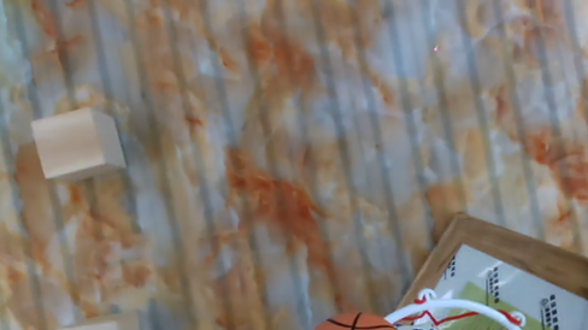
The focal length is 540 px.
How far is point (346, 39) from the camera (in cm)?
61.0
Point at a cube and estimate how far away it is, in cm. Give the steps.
Position in the image: (77, 134)
Edge pixels: (70, 112), (86, 177)
Apparent size = √((86 − 70)² + (177 − 112)²) = 67 px
True size ≈ 6.5 cm
Distance from the camera = focal length × true size / apparent size = 540 × 6.5 / 67 = 52.4 cm
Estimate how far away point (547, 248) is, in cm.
46.8
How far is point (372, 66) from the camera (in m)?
0.612
